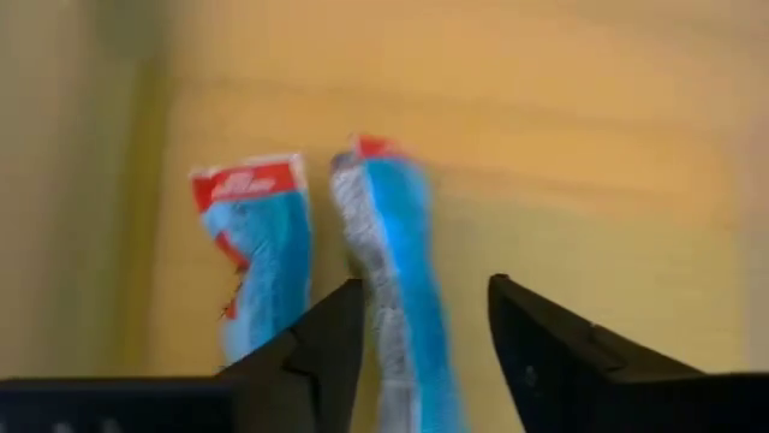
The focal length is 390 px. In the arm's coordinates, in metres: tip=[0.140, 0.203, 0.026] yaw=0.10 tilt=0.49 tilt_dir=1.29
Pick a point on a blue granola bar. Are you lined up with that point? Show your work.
Blue granola bar: pixel (397, 265)
Where the gripper would land: (421, 287)
Gap right in the picture ≈ -0.007 m
Gap up in the picture ≈ 0.007 m
Picture right, in the arm's axes = (cos(yaw), sin(yaw)) = (cos(0.10), sin(0.10)) = (0.995, 0.100)
Picture up, in the arm's axes = (-sin(yaw), cos(yaw)) = (-0.100, 0.995)
Move = gap right × picture right + gap up × picture up = -0.007 × (0.995, 0.100) + 0.007 × (-0.100, 0.995) = (-0.008, 0.006) m
New position = tip + move = (0.140, 0.203) + (-0.008, 0.006) = (0.132, 0.209) m
Length of the move = √((-0.008)² + 0.006²) = 0.010 m
Lined up (within 0.02 m)? 0.010 < 0.02, so yes
